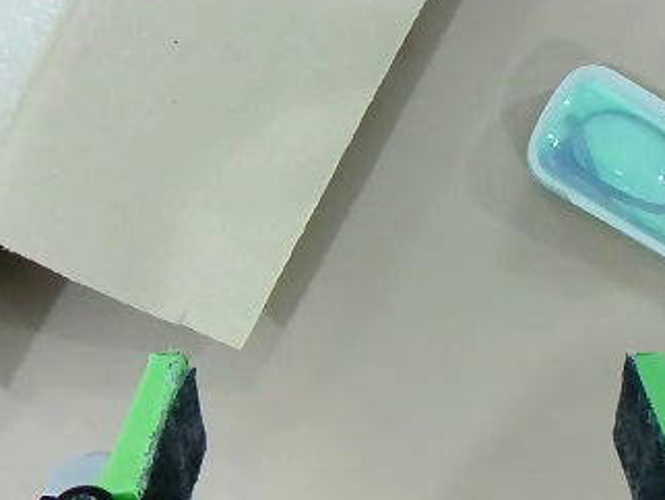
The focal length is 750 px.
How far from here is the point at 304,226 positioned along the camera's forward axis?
315 mm

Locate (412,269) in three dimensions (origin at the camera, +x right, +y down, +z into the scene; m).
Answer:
(0.036, 0.009, 0.344)

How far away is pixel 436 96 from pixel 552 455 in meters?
0.179

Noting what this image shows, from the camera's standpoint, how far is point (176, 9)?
0.914 ft

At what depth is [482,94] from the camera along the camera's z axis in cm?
34.0

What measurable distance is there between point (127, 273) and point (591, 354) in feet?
0.688

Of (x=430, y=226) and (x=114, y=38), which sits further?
(x=430, y=226)

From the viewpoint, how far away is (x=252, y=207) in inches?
12.06

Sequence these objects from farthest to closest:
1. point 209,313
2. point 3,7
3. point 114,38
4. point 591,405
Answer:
point 3,7 → point 591,405 → point 209,313 → point 114,38

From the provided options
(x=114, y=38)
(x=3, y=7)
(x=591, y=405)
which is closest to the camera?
(x=114, y=38)

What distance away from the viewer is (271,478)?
0.352 m

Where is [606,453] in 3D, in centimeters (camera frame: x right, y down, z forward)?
(12.7, 9.9, 33.1)

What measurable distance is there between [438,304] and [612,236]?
0.287ft

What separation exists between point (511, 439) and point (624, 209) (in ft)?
0.391

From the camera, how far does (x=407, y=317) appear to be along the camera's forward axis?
0.344 m

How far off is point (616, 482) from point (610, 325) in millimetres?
78

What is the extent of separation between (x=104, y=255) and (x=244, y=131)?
75 millimetres

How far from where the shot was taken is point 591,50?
33.4 centimetres

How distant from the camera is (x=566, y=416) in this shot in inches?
13.13

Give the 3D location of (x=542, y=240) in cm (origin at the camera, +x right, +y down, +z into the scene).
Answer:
(9.6, -0.4, 33.6)

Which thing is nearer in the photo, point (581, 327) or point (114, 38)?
point (114, 38)

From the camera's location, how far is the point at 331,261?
34.9 centimetres

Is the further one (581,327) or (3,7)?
(3,7)
